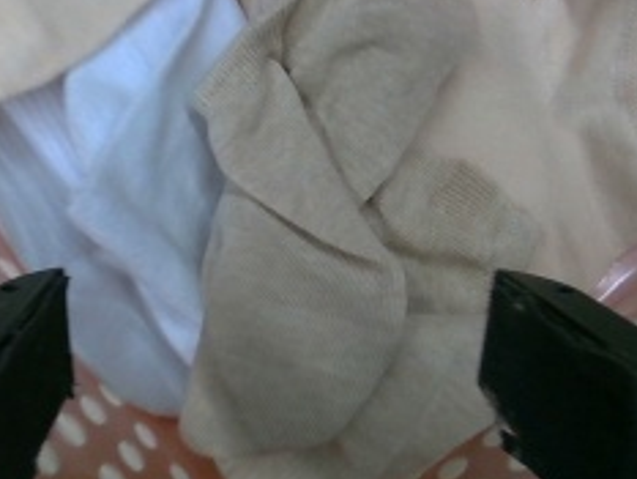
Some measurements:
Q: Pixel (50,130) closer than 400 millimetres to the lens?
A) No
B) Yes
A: B)
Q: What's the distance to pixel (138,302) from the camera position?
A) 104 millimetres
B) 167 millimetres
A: B)
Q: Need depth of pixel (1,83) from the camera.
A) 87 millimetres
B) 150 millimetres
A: B)
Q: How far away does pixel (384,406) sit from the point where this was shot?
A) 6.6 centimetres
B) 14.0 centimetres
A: B)
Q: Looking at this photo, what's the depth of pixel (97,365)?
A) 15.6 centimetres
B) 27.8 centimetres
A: A)
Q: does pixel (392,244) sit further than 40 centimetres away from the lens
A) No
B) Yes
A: A)
